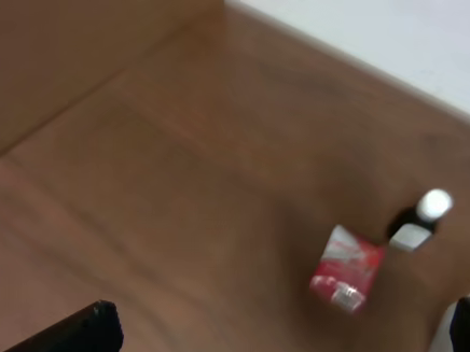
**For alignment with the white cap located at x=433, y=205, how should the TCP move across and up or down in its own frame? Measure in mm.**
182 mm to the right, then 118 mm down

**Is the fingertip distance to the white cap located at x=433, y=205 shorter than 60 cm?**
Yes

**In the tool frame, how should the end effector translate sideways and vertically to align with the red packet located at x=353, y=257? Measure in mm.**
96 mm to the right, then 196 mm down

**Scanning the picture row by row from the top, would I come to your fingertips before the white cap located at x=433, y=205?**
No

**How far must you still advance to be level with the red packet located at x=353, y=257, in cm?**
About 29.4 cm

